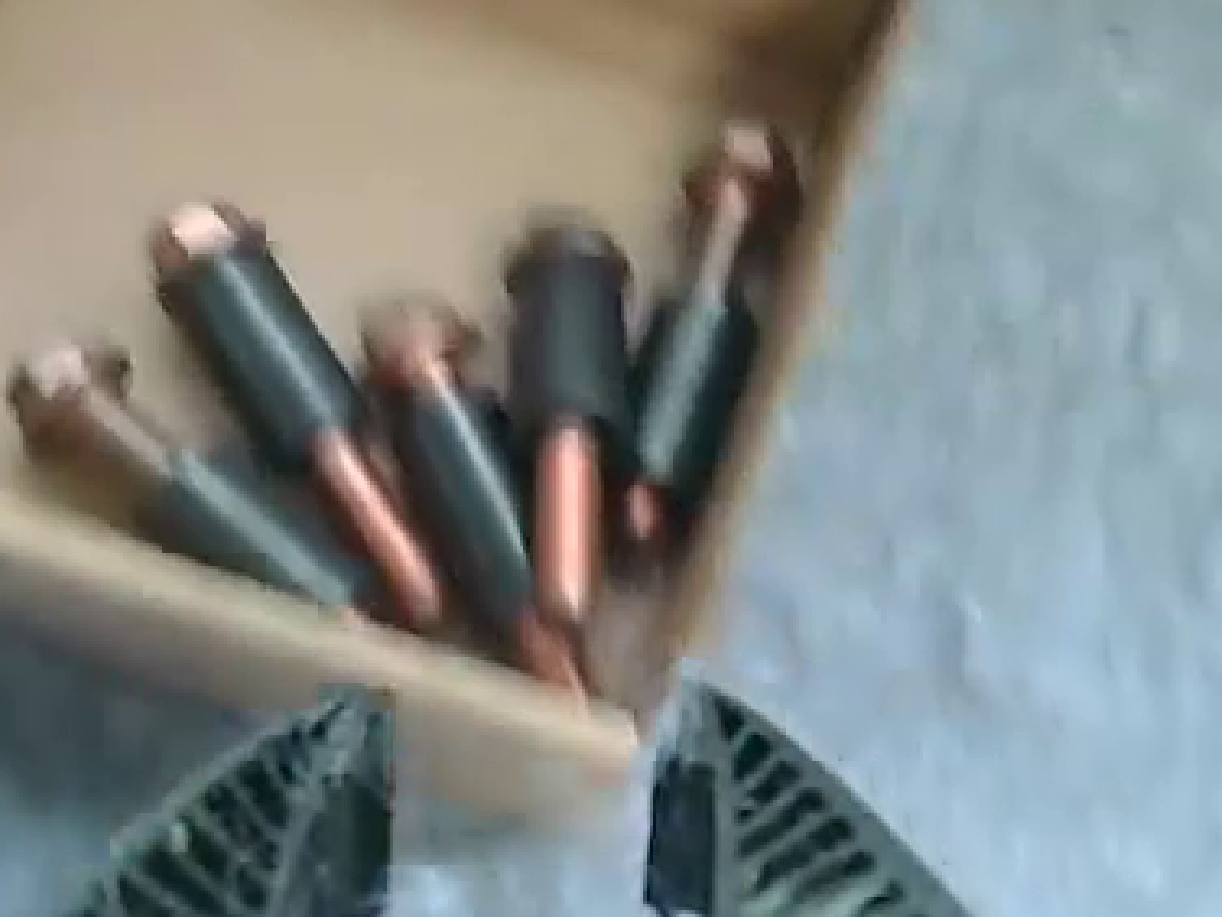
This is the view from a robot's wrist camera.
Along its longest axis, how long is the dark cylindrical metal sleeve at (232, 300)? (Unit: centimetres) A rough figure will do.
3 cm
